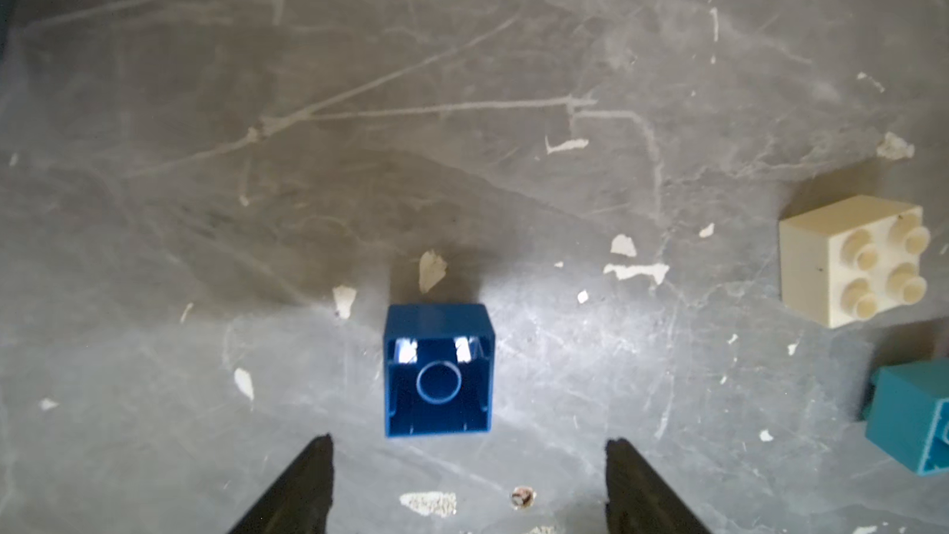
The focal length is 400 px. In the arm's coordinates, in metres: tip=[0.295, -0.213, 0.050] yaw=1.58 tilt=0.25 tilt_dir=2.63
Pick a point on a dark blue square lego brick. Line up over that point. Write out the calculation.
Dark blue square lego brick: pixel (438, 345)
Going straight down, the gripper lands at: (453, 397)
Gap right in the picture ≈ -0.005 m
Gap up in the picture ≈ 0.017 m
Picture right, in the arm's axes = (cos(yaw), sin(yaw)) = (cos(1.58), sin(1.58)) = (-0.009, 1.000)
Picture up, in the arm's axes = (-sin(yaw), cos(yaw)) = (-1.000, -0.009)
Move = gap right × picture right + gap up × picture up = -0.005 × (-0.009, 1.000) + 0.017 × (-1.000, -0.009) = (-0.017, -0.005) m
New position = tip + move = (0.295, -0.213) + (-0.017, -0.005) = (0.278, -0.218) m
Distance to move = √((-0.017)² + (-0.005)²) = 0.018 m
Already lined up (within 0.02 m)? 0.018 < 0.02, so yes
